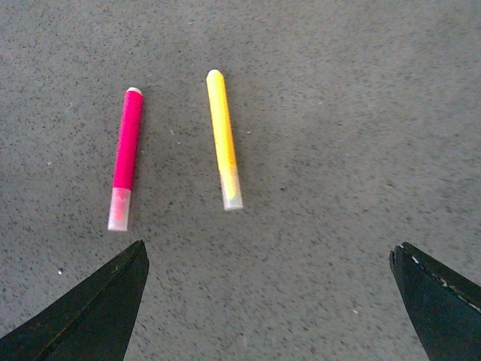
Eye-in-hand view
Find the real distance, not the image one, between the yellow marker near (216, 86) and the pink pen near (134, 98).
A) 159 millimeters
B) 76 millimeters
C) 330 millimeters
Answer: B) 76 millimeters
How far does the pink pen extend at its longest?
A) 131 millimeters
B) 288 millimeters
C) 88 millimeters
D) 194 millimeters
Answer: A) 131 millimeters
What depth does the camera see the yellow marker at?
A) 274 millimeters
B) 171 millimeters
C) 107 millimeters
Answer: A) 274 millimeters
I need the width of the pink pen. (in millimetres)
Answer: 15 millimeters
